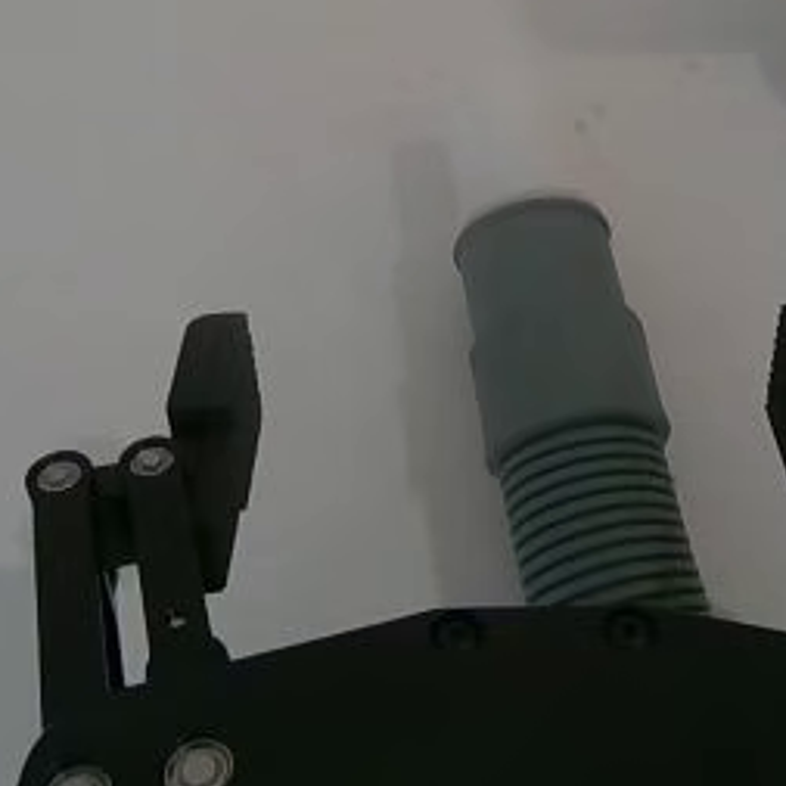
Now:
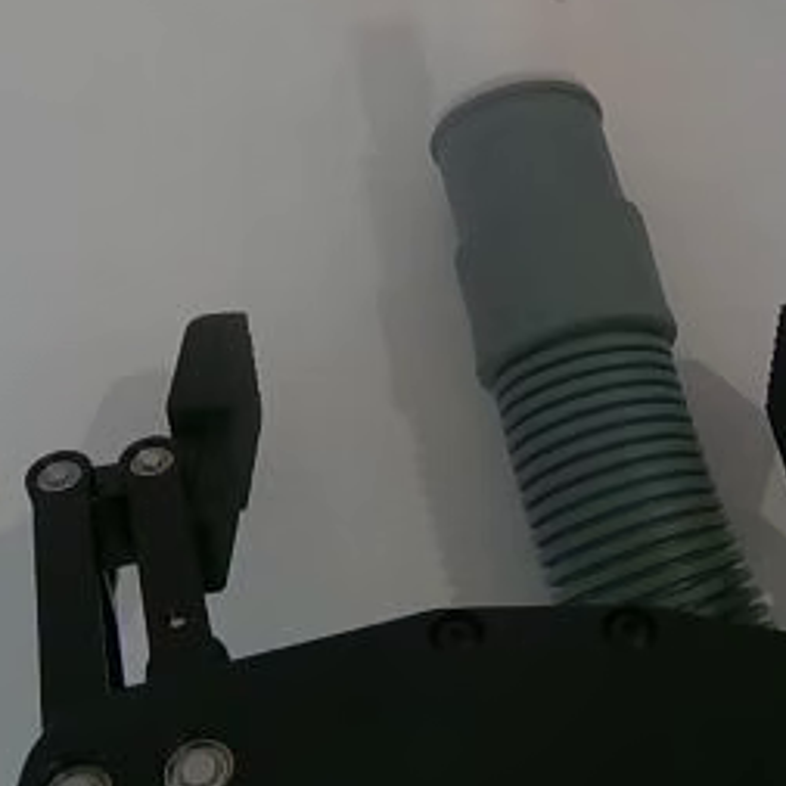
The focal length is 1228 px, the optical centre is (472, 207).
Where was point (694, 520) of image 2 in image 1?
[679, 599]
